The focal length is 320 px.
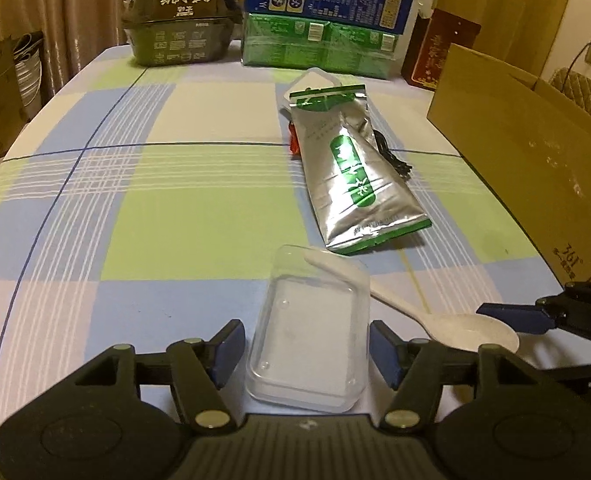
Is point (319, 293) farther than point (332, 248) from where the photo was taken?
No

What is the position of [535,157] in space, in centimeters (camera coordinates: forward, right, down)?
(25.3, 24.0, -8.5)

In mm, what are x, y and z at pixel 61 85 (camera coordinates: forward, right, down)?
(1094, -1099, -724)

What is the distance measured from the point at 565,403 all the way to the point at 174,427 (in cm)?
8.7

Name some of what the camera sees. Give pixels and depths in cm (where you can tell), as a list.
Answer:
- dark food tub (180, 28): 40.7 cm
- clear plastic box (310, 341)
- black cable (395, 158)
- open cardboard box (540, 167): 24.9 cm
- clear flat package (314, 80)

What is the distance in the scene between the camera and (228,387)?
14.9cm

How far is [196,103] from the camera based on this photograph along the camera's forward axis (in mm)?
369

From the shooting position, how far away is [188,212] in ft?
0.781

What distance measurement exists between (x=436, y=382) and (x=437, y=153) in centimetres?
35.7

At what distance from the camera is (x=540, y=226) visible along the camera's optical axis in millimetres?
259

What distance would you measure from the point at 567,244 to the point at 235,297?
0.964 ft

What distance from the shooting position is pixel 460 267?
23.5cm

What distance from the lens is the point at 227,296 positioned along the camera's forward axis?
19.2 cm

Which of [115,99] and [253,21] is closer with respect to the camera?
[115,99]

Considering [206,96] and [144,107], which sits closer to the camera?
[144,107]

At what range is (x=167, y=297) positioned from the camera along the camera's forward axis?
0.185 m

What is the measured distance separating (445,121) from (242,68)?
32.5cm

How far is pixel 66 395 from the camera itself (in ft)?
0.185
